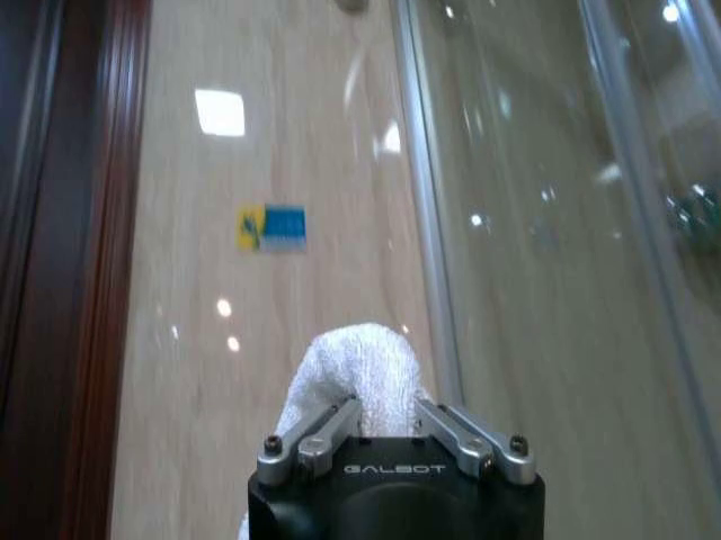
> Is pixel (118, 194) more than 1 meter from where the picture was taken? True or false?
False.
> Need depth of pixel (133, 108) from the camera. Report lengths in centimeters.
63.1 centimeters.
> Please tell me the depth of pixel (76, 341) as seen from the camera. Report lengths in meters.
0.529 meters.
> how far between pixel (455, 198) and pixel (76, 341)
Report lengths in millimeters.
665 millimeters.
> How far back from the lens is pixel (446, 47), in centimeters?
84.5 centimeters.
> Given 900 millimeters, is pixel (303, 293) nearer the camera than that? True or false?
True.
